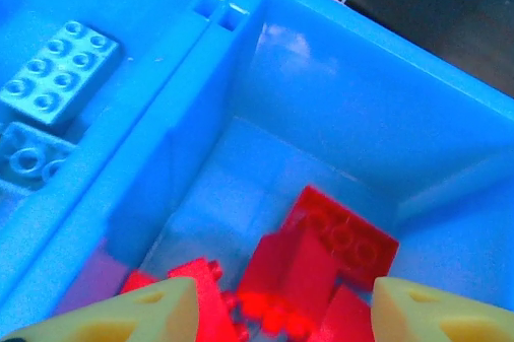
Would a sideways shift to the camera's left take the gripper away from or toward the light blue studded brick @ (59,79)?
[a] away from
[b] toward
b
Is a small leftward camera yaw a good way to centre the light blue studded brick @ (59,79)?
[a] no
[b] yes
b
